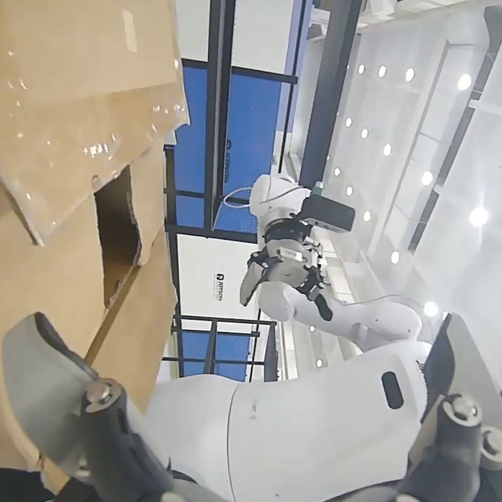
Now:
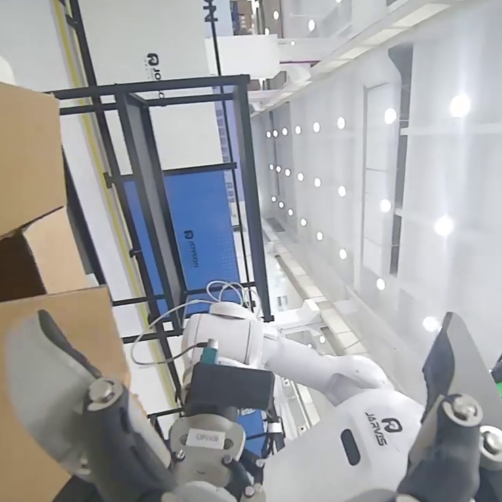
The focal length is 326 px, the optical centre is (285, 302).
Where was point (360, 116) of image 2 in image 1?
[432, 74]
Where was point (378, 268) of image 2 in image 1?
[397, 240]
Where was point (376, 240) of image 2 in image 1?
[405, 212]
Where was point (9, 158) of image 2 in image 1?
out of view
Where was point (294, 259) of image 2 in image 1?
hidden
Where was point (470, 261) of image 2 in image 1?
[492, 259]
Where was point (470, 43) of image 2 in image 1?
out of view
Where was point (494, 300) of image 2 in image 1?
[501, 304]
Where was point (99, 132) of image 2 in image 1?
hidden
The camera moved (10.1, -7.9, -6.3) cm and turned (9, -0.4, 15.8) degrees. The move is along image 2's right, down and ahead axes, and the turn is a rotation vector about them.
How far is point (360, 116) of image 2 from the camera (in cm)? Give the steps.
Match in image 1: (432, 74)
Lens distortion: too large to triangulate
Depth by eye ≈ 569.8 cm
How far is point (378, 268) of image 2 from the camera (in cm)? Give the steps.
Match in image 1: (397, 240)
Lens distortion: small
Without the rotation = (397, 240) rotated by (-9, 0.4, -15.8) degrees = (383, 264)
Shift in x = 383 - 378 = 5 px, too small to triangulate
Depth by eye ≈ 630.4 cm
